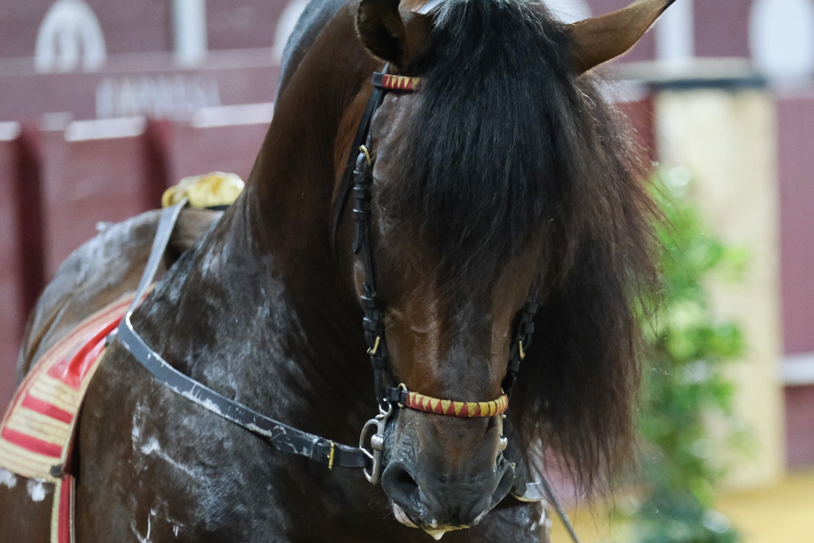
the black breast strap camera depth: 6.7 feet
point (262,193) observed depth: 6.8 feet
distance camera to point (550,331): 6.5 feet
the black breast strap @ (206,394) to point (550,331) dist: 1.6 feet
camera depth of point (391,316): 6.0 feet
